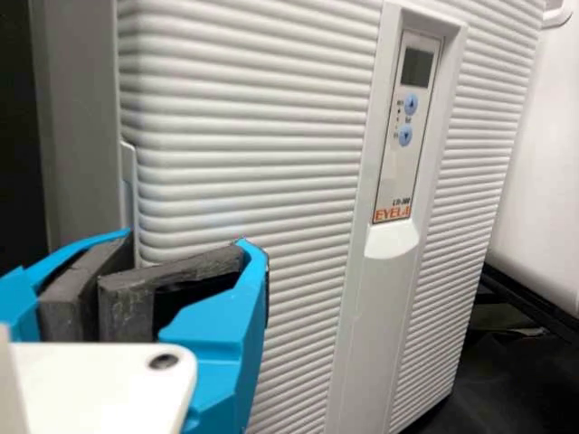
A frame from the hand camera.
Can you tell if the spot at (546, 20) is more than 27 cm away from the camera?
Yes.
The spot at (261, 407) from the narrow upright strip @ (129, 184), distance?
~16.3 cm.
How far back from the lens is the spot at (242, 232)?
~21.2 cm.
